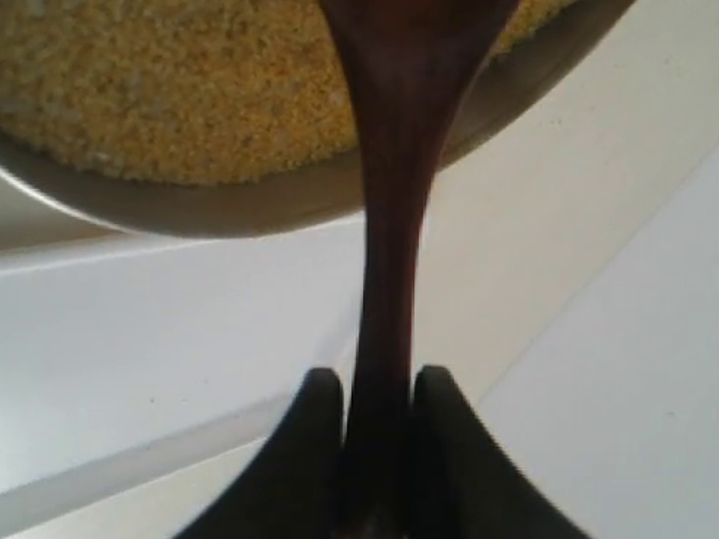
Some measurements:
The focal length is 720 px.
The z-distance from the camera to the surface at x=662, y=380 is 58.9 cm.
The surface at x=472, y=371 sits 53.6 cm from the camera.
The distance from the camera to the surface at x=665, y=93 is 35.1 cm.
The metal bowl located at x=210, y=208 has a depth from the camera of 13.6 cm.
